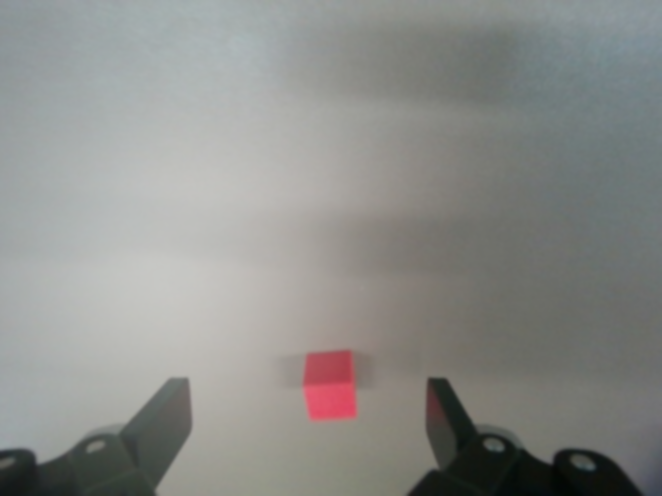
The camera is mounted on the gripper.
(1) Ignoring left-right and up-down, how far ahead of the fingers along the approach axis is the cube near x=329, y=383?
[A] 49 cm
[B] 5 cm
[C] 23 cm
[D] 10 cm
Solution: D
